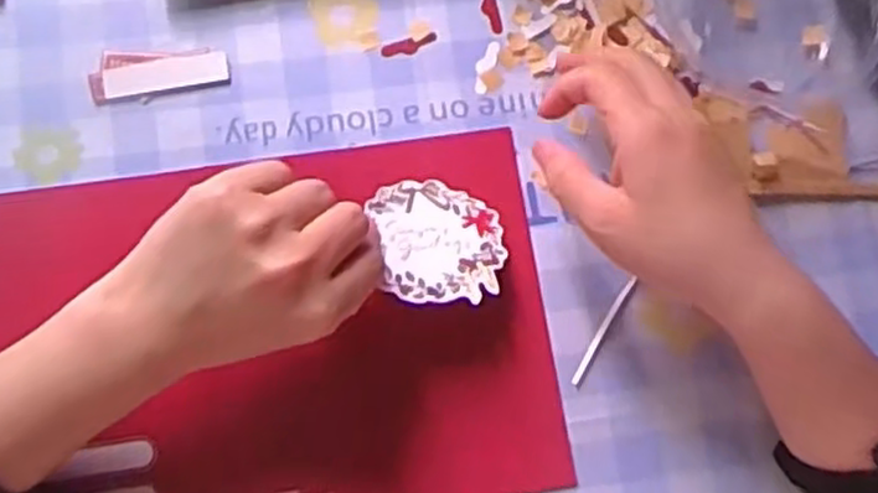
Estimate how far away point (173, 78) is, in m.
0.43
